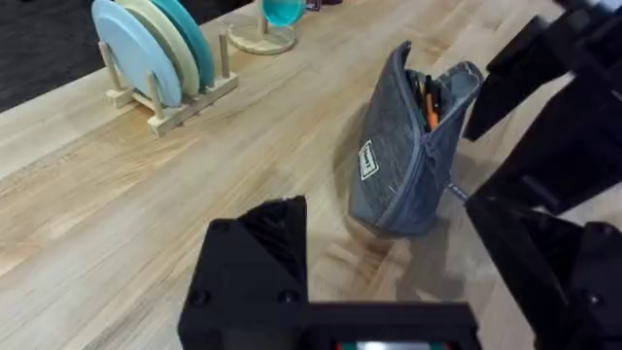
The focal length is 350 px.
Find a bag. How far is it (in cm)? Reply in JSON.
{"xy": [398, 175], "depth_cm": 29.4}
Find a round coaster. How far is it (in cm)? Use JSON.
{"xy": [260, 43], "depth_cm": 50.8}
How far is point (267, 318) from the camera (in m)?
0.09
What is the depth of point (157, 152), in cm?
36.5
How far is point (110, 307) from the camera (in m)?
0.26
